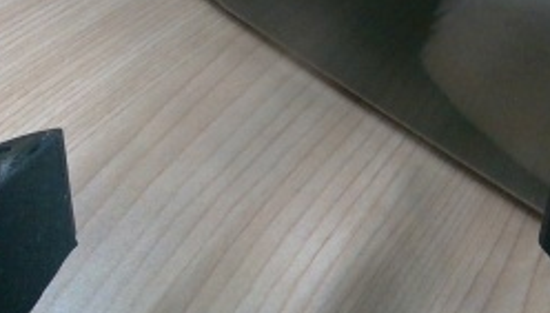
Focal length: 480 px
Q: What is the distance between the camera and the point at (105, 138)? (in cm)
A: Roughly 14.8 centimeters.
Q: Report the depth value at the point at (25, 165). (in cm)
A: Depth: 7.5 centimeters.
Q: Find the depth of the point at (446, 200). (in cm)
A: The camera is 15.0 centimeters from the point at (446, 200).
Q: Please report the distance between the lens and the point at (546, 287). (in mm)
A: Its depth is about 139 millimeters.
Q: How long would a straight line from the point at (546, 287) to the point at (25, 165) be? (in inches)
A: Approximately 5.4 inches.
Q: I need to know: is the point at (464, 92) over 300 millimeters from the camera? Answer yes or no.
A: no
